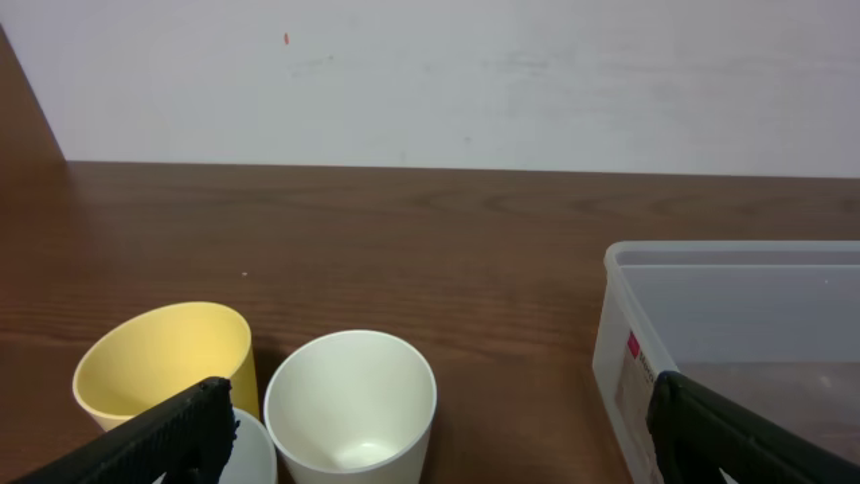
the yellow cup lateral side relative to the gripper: Left.
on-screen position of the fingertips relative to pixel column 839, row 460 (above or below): Above.
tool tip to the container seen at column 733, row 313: 28.9 centimeters.
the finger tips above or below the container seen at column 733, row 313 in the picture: Below.
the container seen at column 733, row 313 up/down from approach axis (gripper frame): Down 10.2 centimeters.
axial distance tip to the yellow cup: 12.6 centimeters.
